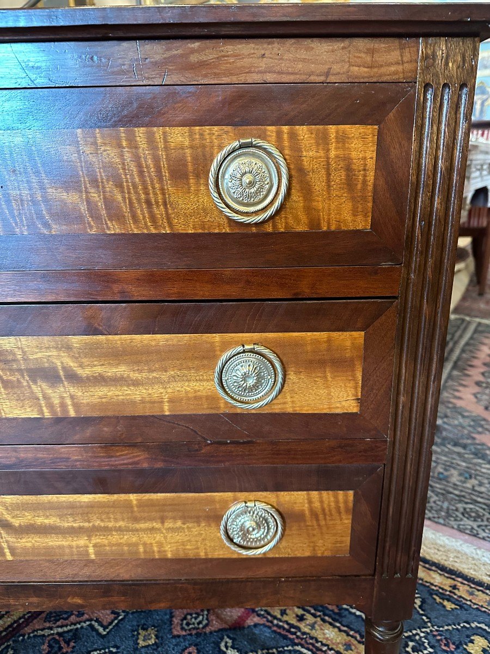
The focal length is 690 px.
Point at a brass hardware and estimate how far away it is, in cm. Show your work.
Position in the image: (249, 180)
Edge pixels: (243, 222), (255, 138)
Apparent size = sqrt((255 - 243)^2 + (222 - 138)^2) = 85 px
True size ≈ 6.8 cm
Depth = focal length * true size / apparent size = 690 * 6.8 / 85 = 55.2 cm
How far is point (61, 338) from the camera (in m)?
0.597
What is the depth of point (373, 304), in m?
0.593
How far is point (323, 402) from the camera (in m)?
0.620
